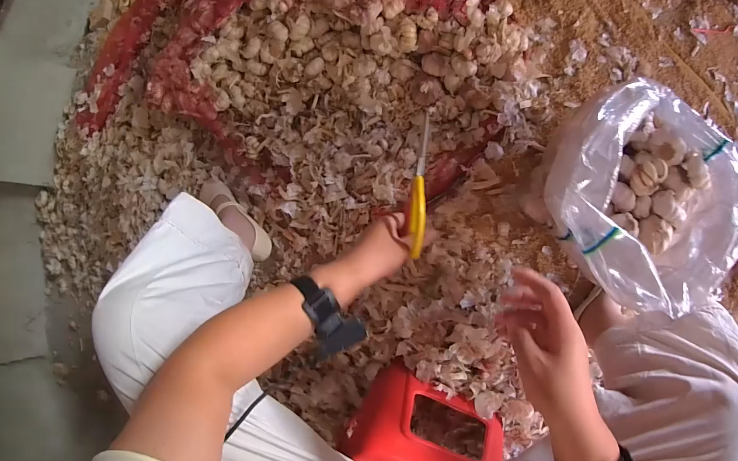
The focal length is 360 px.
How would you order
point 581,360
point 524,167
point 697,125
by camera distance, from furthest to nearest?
1. point 524,167
2. point 697,125
3. point 581,360

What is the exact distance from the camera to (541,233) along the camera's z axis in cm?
64.7

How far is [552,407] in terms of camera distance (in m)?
0.23

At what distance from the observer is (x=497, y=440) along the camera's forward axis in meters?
0.53

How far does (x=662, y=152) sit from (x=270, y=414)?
25.49 inches

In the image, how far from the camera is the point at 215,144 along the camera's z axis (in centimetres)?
83.1

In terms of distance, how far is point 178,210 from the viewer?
514 mm

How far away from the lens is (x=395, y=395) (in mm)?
574

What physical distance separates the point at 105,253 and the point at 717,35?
1.89m

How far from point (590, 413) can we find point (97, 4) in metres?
1.80

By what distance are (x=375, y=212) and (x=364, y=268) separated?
306 millimetres

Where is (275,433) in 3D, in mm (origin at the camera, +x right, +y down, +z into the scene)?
(-115, 245, 373)

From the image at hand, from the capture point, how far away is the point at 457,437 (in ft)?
2.26

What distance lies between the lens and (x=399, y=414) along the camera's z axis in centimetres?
51.9

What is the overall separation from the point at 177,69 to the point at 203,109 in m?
0.12

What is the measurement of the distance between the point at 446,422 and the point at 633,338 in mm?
412

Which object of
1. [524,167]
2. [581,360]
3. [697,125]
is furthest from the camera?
[524,167]

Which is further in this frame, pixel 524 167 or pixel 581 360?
pixel 524 167

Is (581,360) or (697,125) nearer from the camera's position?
(581,360)

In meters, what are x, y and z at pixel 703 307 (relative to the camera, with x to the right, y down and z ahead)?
(0.432, 0.117, 0.311)

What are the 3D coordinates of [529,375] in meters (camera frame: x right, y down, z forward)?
(0.124, 0.118, 0.249)

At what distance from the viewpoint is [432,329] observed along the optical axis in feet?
2.16
